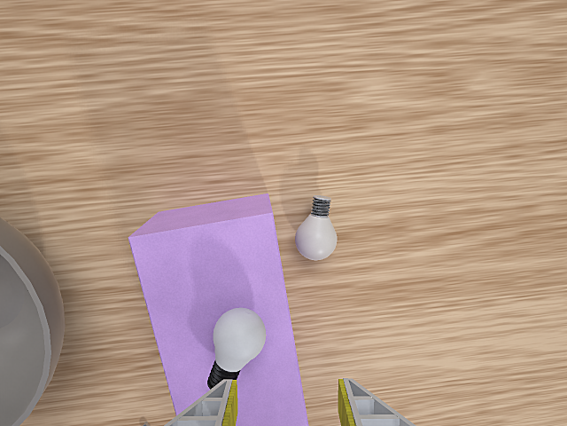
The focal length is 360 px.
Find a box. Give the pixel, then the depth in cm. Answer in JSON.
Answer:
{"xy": [210, 281], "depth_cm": 18.3}

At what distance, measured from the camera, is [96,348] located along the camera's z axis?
0.818 ft

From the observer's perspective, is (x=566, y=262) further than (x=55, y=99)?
Yes

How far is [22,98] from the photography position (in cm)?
21.1

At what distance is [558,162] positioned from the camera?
9.70 inches

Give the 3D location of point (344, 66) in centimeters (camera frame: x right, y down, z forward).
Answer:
(3.7, -9.0, 22.1)

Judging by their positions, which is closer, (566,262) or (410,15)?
(410,15)

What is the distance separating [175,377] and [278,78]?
18.1 centimetres

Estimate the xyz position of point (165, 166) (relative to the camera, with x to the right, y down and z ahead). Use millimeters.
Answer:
(-74, -29, 226)

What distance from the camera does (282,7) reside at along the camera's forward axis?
21.1 centimetres

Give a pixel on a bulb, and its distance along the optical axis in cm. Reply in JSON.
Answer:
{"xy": [236, 343], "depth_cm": 16.4}

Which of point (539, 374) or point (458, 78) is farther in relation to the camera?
point (539, 374)

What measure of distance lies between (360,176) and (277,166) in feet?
0.18

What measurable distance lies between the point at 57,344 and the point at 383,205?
20.9 cm

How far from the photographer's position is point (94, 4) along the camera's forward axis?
0.666 ft

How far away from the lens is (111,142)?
22.0 cm

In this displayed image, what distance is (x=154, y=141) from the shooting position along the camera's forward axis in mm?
222

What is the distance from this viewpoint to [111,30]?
207 millimetres

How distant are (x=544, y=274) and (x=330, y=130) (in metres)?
0.19
